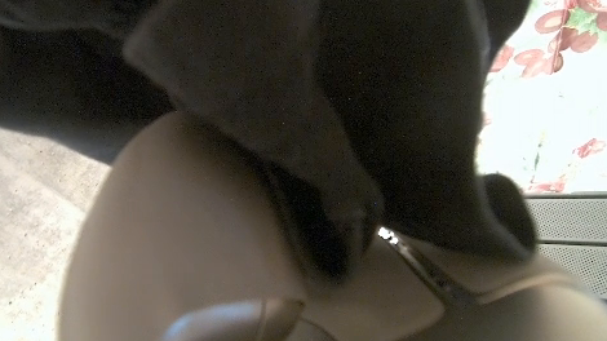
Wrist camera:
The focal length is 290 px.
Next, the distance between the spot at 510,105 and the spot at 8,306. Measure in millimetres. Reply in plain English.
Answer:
Straight line: 1075 mm.
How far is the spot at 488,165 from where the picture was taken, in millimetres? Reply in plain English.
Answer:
The camera is 612 mm from the spot at 488,165.
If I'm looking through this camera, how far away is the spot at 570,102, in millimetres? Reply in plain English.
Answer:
Depth: 487 mm.
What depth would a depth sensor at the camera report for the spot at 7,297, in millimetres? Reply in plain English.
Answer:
Roughly 562 mm from the viewpoint.
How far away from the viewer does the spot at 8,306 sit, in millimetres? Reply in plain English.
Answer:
The depth is 564 mm.
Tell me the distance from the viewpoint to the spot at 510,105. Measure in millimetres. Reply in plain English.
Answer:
Approximately 511 mm.
